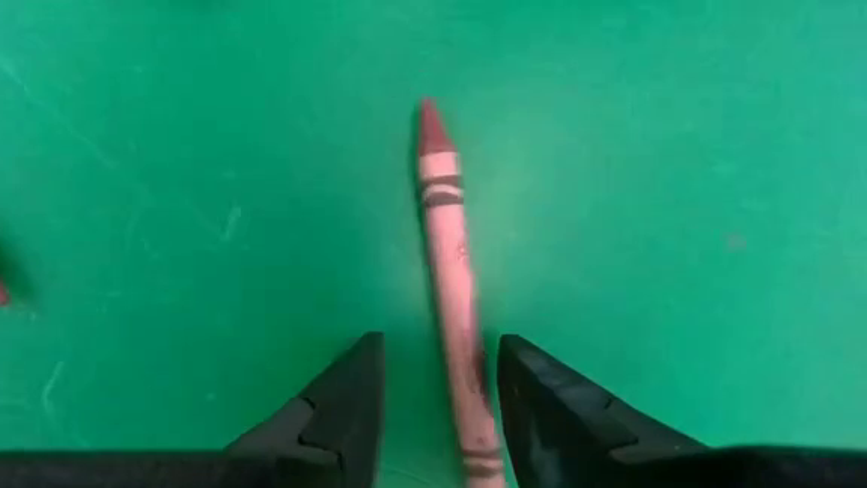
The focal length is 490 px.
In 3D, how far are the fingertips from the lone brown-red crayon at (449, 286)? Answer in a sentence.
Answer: The Euclidean distance from the gripper fingertips to the lone brown-red crayon at (449, 286) is 0.016 meters.
